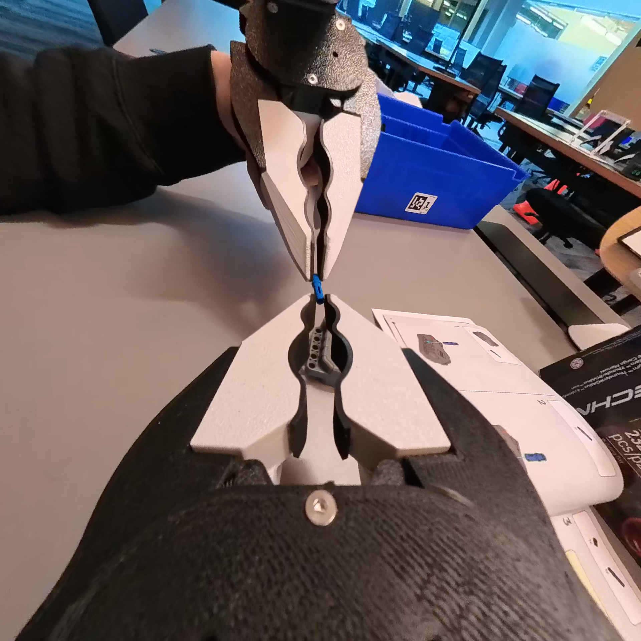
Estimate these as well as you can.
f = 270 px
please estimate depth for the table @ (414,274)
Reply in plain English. Along the camera's viewing axis, the table @ (414,274) is 331 millimeters out.
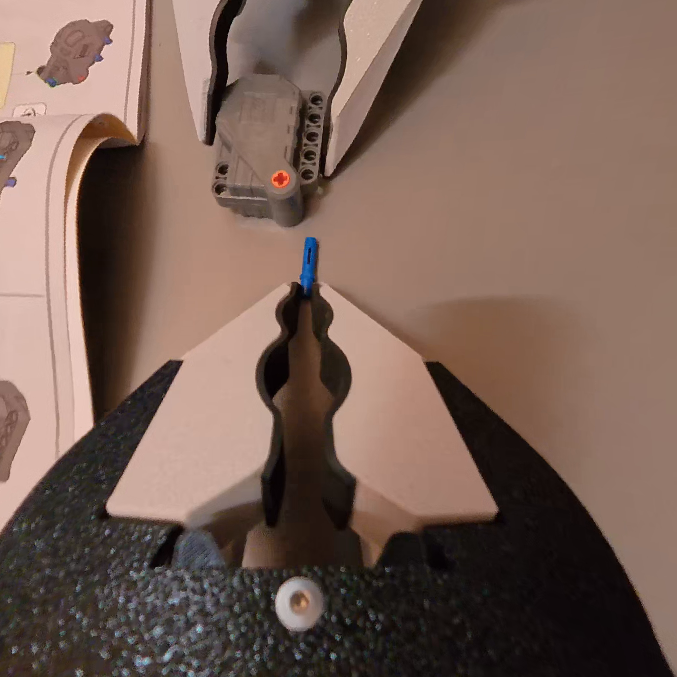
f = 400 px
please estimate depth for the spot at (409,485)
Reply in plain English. Along the camera's viewing axis, the spot at (409,485) is 71 millimeters out.
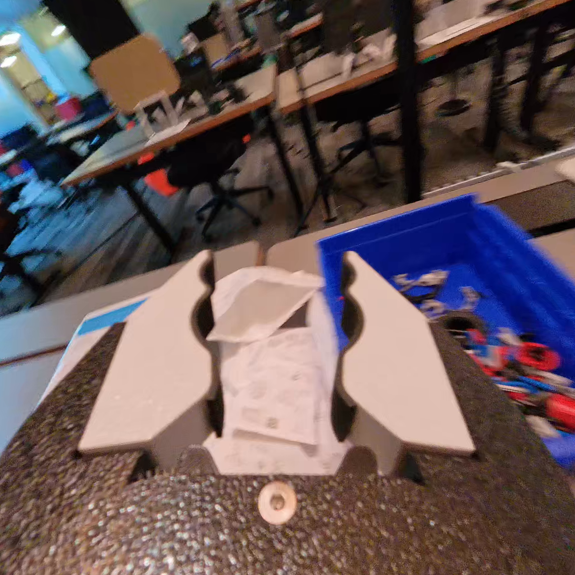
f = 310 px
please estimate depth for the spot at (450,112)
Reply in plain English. Along the camera's viewing axis, the spot at (450,112) is 2405 millimeters out.
